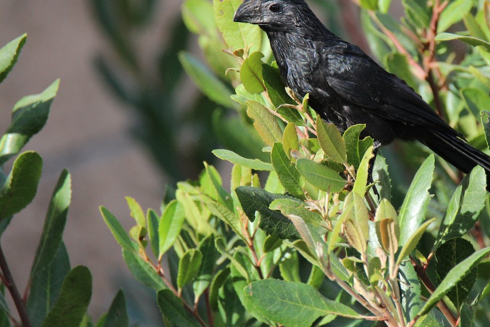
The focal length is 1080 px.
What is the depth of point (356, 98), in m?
0.870
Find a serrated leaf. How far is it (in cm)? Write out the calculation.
Location: (53, 224)
Opposite edges: (35, 277), (68, 172)
Size in the image = sqrt((68 - 35)^2 + (277 - 172)^2) = 110 px
Actual size ≈ 7.5 cm
Distance from the camera = focal length * actual size / size in the image = 1080 * 7.5 / 110 = 73.6 cm
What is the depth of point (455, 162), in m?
0.817
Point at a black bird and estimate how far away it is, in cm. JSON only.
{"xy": [368, 94], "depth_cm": 87.0}
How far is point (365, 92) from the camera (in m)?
0.869
